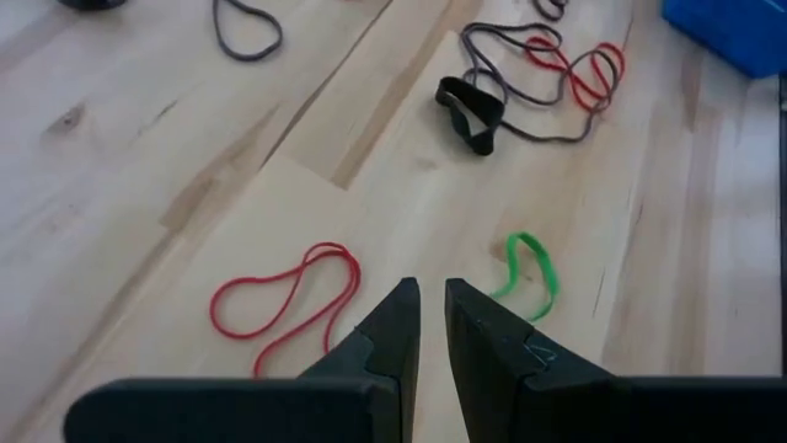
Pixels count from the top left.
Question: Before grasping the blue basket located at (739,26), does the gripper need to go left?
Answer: no

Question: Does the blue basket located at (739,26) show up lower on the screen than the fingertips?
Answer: no

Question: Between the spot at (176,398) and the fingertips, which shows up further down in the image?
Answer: the spot at (176,398)

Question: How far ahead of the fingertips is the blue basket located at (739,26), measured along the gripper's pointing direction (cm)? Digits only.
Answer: 30.1

